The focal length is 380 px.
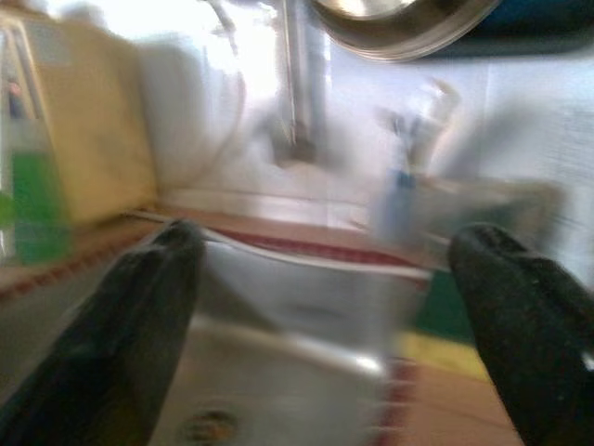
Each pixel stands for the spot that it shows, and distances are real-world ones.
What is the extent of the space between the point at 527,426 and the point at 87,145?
0.58 meters

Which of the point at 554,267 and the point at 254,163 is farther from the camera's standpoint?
the point at 254,163

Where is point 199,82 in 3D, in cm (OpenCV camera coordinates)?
(-15.3, -21.0, 57.7)

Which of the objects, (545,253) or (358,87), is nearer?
(545,253)

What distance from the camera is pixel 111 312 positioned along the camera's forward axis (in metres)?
0.06

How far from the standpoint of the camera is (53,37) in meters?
0.47

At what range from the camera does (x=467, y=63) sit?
406 millimetres

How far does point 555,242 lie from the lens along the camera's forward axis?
1.132ft

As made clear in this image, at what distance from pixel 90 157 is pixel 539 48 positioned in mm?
557

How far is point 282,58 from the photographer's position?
1.636 feet

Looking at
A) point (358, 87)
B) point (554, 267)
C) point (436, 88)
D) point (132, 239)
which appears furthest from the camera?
point (132, 239)

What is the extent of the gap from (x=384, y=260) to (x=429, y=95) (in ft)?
0.60

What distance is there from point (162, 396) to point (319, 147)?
0.46m

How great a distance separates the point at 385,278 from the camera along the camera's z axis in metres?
0.41

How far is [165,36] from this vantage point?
584 mm

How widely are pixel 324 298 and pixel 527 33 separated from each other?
352 mm

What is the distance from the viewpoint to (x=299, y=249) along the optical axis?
0.48m

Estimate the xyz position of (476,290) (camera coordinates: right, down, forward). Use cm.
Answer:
(4.2, 1.7, 8.6)

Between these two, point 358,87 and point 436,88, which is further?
point 358,87

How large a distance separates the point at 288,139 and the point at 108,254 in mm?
286

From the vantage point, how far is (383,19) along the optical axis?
364 millimetres

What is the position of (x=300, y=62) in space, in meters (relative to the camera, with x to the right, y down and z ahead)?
(0.003, -0.199, 0.480)

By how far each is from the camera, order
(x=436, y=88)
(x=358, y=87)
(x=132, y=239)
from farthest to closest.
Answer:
(x=132, y=239)
(x=358, y=87)
(x=436, y=88)
